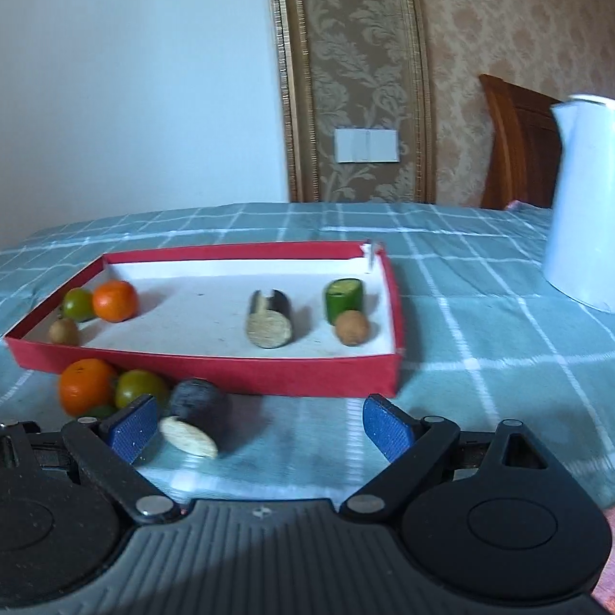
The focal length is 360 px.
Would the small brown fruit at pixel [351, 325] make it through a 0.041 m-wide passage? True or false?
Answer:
true
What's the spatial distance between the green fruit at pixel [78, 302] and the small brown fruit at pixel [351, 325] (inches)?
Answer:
9.9 in
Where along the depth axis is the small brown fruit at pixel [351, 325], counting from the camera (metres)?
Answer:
0.252 m
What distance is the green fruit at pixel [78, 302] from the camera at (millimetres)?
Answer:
319 mm
